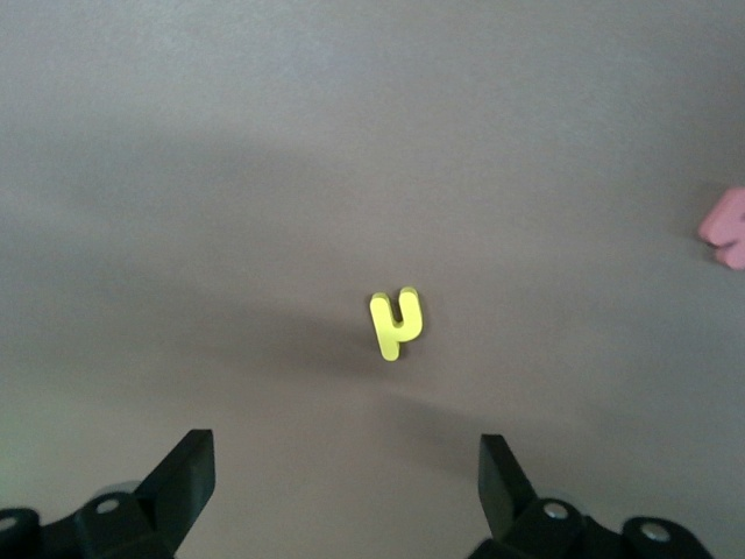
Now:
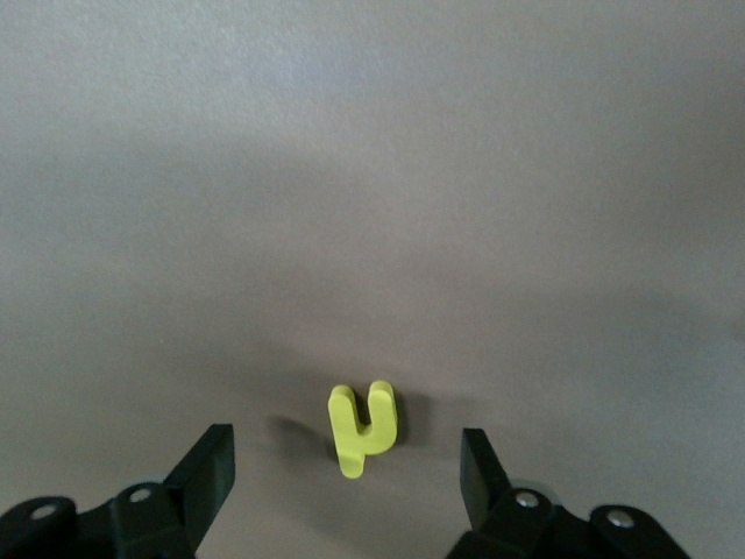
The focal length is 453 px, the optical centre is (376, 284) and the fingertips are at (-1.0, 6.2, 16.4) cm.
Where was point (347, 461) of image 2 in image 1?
[386, 347]
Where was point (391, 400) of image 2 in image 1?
[417, 299]
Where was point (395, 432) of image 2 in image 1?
[421, 324]
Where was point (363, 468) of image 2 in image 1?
[399, 353]
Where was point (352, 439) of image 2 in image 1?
[389, 330]
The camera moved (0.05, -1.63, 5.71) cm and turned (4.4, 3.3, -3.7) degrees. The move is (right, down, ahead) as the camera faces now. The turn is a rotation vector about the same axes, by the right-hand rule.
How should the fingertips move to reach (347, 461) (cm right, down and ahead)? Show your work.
In image 1: (386, 347)
Lens distortion: small
With the camera's turn undone = (386, 347) rotated by (-4.4, -3.3, 3.7) degrees = (355, 383)
Shift in y = 383 - 461 = -78 px
Pixels from centre = 383 - 284 = 99 px
Depth = (focal length * move down - pixels from centre * move ahead) / shift = (453 * (-1.63) - 99 * 5.71) / (-78) = (-738.39 - 565.29) / (-78) = -1303.68 / (-78) = 16.7 cm
Right of the camera = (x - centre x) * depth / focal length = (347 - 376) * 16.7 / 453 = -1.1 cm
Down from the camera = (y - centre y) * depth / focal length = (461 - 284) * 16.7 / 453 = 6.5 cm
Offset = (right, down, depth) - fingertips = (-1.1, 6.5, 16.7) - (-1.0, 6.2, 16.4) = (-0.1, 0.3, 0.3) cm
Is that point where the fingertips would close? yes
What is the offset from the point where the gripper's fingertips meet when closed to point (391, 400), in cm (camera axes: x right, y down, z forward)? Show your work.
In image 1: (417, 299)
Lens distortion: small
With the camera's turn undone = (417, 299) rotated by (-4.4, -3.3, 3.7) degrees = (389, 336)
Shift in y = 336 - 400 = -64 px
Pixels from centre = 336 - 284 = 52 px
Depth = (focal length * move down - pixels from centre * move ahead) / shift = (453 * (-1.63) - 52 * 5.71) / (-64) = (-738.39 - 296.92) / (-64) = -1035.31 / (-64) = 16.2 cm
Right of the camera = (x - centre x) * depth / focal length = (391 - 376) * 16.2 / 453 = 0.5 cm
Down from the camera = (y - centre y) * depth / focal length = (400 - 284) * 16.2 / 453 = 4.1 cm
Offset = (right, down, depth) - fingertips = (0.5, 4.1, 16.2) - (-1.0, 6.2, 16.4) = (1.5, -2.1, -0.2) cm
Is that point where the fingertips would close? no
